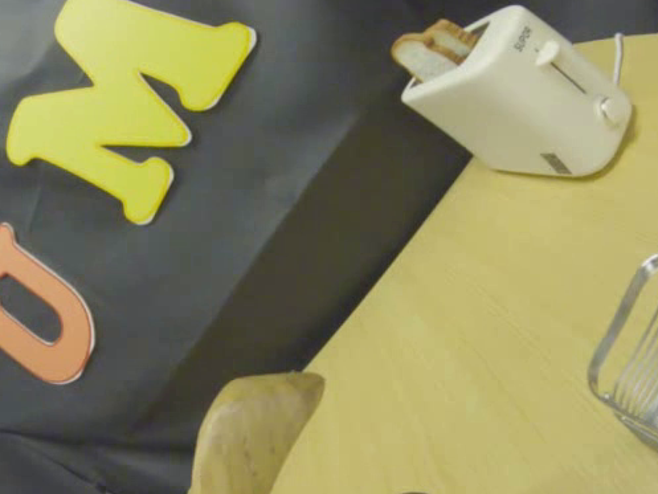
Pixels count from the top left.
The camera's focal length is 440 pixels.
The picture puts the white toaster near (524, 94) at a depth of 35 cm.
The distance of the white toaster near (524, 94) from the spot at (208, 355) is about 66 cm.
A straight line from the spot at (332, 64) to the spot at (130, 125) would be 29 cm long.
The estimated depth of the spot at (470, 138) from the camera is 50 cm.
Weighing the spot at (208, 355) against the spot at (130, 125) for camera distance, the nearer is the spot at (130, 125).
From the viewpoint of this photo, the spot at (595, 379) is 26 cm away.
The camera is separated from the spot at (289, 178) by 60 cm.
